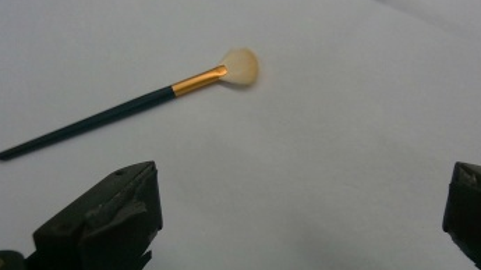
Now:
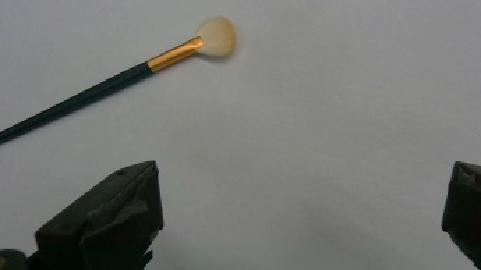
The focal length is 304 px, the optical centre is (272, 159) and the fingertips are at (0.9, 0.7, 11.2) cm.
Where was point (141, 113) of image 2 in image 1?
[161, 134]
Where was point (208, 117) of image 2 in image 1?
[227, 142]
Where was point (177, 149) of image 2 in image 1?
[194, 170]
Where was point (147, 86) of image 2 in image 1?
[169, 108]
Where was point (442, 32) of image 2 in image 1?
[454, 75]
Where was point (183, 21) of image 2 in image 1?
[208, 51]
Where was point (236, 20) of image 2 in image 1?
[259, 52]
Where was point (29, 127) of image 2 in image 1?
[49, 141]
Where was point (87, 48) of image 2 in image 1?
[113, 70]
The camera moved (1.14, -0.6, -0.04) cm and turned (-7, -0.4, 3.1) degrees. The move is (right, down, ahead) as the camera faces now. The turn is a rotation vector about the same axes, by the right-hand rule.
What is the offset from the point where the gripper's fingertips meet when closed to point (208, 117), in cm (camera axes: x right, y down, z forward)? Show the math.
Same point in image 1: (227, 142)
Lens distortion: small
With the camera's turn undone = (227, 142) rotated by (7, 0.4, -3.1) degrees = (227, 107)
Parallax in x = 227 - 208 = 19 px
Pixels from centre = 227 - 272 = -45 px
Depth = (focal length * move right - pixels from centre * move ahead) / parallax = (304 * 1.14 - (-45) * (-0.04)) / 19 = (346.56 - 1.8) / 19 = 344.76 / 19 = 18.1 cm
Right of the camera = (x - centre x) * depth / focal length = (208 - 272) * 18.1 / 304 = -3.8 cm
Down from the camera = (y - centre y) * depth / focal length = (117 - 159) * 18.1 / 304 = -2.5 cm
From the fingertips = (right, down, depth) - fingertips = (-3.8, -2.5, 18.1) - (0.9, 0.7, 11.2) = (-4.7, -3.2, 6.9) cm
Between the fingers? no
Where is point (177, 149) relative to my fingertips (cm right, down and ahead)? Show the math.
Same point in image 1: (194, 170)
Lens distortion: small
With the camera's turn undone = (194, 170) rotated by (7, 0.4, -3.1) degrees = (196, 137)
Parallax in x = 196 - 177 = 19 px
Pixels from centre = 196 - 272 = -76 px
Depth = (focal length * move right - pixels from centre * move ahead) / parallax = (304 * 1.14 - (-76) * (-0.04)) / 19 = (346.56 - 3.04) / 19 = 343.52 / 19 = 18.1 cm
Right of the camera = (x - centre x) * depth / focal length = (177 - 272) * 18.1 / 304 = -5.7 cm
Down from the camera = (y - centre y) * depth / focal length = (149 - 159) * 18.1 / 304 = -0.6 cm
From the fingertips = (right, down, depth) - fingertips = (-5.7, -0.6, 18.1) - (0.9, 0.7, 11.2) = (-6.6, -1.3, 6.9) cm
Between the fingers? no
